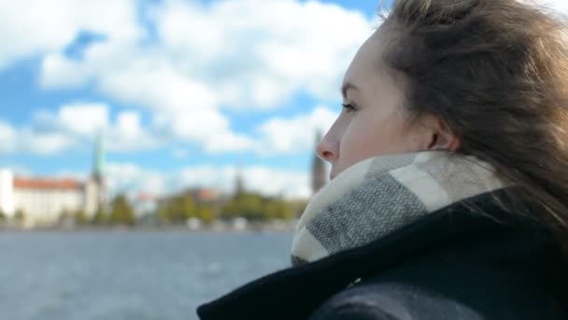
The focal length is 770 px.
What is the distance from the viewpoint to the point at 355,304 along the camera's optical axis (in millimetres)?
635

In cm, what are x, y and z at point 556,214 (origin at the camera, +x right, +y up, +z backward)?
(28, -6, -80)

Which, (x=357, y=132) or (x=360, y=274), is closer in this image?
(x=360, y=274)

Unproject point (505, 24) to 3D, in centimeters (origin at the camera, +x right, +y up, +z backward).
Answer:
(25, 15, -86)

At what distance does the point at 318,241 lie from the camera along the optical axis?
80 cm

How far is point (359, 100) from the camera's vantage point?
92 centimetres

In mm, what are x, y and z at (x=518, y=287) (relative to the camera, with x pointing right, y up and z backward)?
(245, -134, -806)

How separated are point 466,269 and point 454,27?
0.91 feet

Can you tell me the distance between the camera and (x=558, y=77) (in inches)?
34.5

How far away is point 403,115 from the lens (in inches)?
34.6

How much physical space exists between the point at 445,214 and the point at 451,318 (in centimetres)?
10

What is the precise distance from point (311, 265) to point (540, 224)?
0.80ft

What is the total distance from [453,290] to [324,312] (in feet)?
0.50

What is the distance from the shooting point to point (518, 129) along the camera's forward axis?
32.1 inches

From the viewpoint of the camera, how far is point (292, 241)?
0.85 metres

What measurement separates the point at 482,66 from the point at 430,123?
0.08 meters

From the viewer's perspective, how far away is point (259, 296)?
776 mm

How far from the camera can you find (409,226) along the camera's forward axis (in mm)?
750

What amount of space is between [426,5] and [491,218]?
11.1 inches
